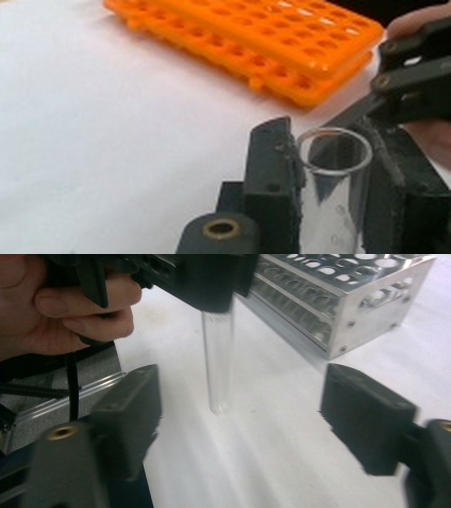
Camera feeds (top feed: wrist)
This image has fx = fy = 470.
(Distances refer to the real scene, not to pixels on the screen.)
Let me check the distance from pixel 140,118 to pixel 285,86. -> In the real scene, pixel 140,118 and pixel 285,86 are separated by 11.2 centimeters, point to point.
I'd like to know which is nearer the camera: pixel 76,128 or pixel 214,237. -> When pixel 76,128 and pixel 214,237 are compared by distance to the camera, the closer is pixel 214,237.
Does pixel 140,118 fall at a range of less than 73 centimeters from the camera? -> Yep.
